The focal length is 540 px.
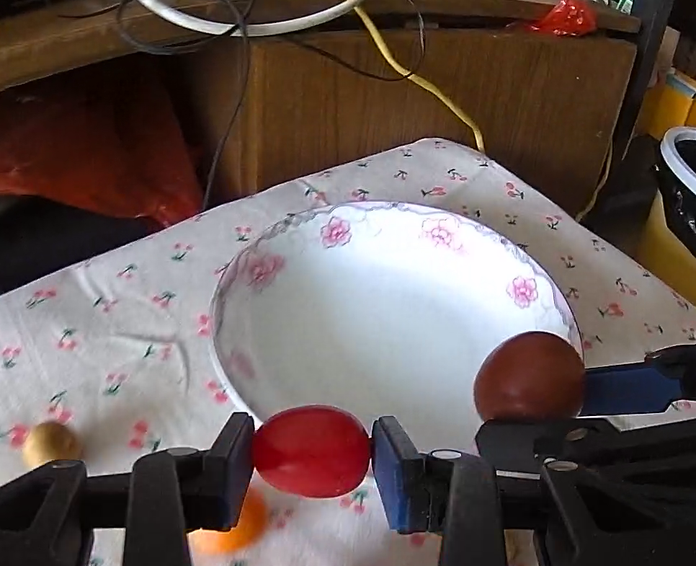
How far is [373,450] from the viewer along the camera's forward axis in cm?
14.1

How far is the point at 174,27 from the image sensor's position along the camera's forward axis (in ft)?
0.856

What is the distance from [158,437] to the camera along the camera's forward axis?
21.7 cm

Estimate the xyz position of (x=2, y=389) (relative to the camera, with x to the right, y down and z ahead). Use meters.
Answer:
(-0.165, 0.050, 0.215)

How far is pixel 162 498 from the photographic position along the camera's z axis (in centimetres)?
8.0

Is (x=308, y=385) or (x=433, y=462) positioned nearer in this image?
(x=433, y=462)

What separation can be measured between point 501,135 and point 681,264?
0.250 m

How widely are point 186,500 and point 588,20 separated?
1.527ft

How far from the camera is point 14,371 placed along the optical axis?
223 millimetres

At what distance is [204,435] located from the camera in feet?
0.727

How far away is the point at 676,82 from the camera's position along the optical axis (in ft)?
2.612

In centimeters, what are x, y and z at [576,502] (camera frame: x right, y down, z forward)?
(3.8, 3.5, 7.8)

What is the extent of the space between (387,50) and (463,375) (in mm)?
216

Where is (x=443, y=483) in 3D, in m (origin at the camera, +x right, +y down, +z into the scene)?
(0.020, 0.041, 0.105)

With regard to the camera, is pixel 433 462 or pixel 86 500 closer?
pixel 86 500

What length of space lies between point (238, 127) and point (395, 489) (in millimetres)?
317

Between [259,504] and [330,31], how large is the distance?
0.929 feet

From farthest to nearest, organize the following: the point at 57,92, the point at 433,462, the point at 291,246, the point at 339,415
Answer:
1. the point at 57,92
2. the point at 291,246
3. the point at 339,415
4. the point at 433,462

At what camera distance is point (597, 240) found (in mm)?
345

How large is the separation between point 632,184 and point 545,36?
388mm

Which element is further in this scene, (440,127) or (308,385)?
(440,127)

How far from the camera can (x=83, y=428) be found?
0.212 m

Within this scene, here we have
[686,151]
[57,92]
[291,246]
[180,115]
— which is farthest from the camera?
[686,151]
